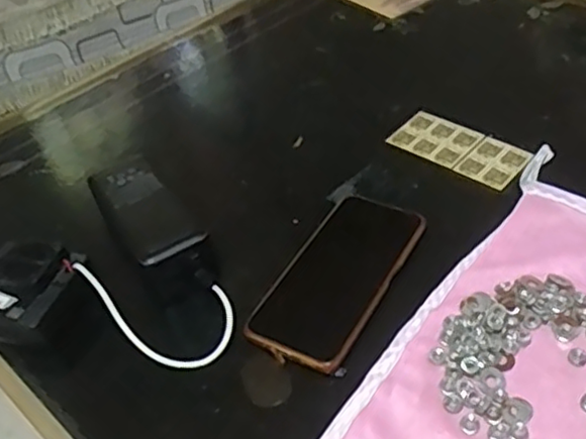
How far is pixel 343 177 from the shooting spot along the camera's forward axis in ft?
1.97

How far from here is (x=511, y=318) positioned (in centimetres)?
44.8

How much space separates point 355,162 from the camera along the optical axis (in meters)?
0.61

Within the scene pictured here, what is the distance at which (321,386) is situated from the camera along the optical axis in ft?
1.44

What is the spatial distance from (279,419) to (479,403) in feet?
0.42

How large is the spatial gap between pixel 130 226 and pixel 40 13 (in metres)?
0.84

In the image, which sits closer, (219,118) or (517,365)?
(517,365)

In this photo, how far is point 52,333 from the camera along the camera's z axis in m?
0.49

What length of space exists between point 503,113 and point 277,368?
347mm

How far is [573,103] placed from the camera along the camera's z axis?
62.2cm

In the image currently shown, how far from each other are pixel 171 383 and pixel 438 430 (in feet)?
0.60

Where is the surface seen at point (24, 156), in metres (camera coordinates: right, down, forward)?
(-0.261, -0.061, 0.658)

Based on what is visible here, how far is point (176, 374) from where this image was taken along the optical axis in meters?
0.46

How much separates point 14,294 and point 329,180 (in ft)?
0.90

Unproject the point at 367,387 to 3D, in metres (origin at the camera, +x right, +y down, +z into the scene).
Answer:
(0.049, 0.111, 0.431)

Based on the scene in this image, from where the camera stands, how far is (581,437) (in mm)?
387

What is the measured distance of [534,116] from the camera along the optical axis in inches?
24.17

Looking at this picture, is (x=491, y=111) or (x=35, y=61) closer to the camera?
(x=491, y=111)

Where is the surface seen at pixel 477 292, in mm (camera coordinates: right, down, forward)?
(135, 53, 470)

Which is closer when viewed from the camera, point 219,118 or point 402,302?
point 402,302

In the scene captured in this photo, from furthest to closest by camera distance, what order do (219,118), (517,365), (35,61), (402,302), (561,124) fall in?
1. (35,61)
2. (219,118)
3. (561,124)
4. (402,302)
5. (517,365)

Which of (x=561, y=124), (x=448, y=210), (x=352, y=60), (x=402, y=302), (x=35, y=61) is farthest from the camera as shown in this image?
(x=35, y=61)

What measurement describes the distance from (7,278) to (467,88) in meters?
0.47
